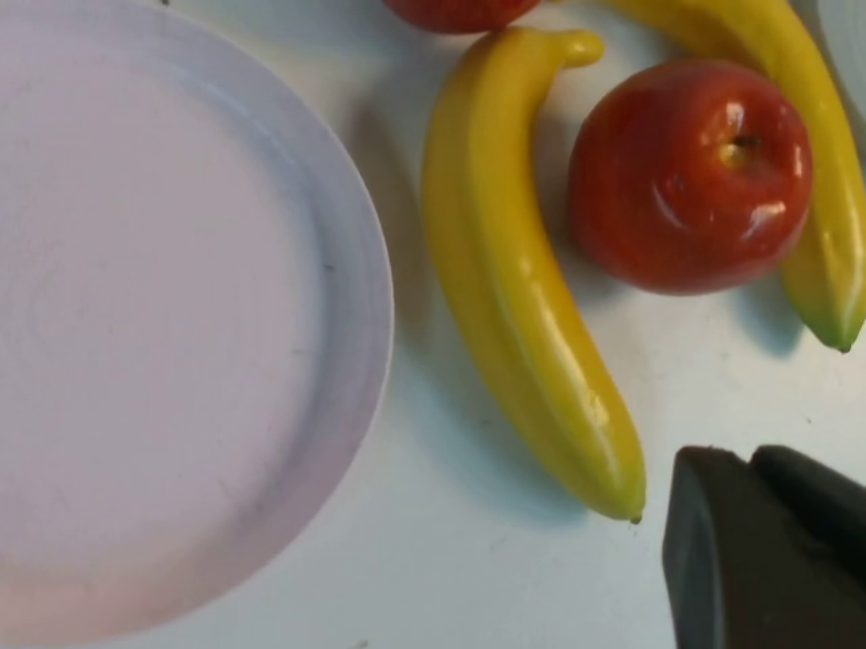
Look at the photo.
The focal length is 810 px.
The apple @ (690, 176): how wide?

7.6 centimetres

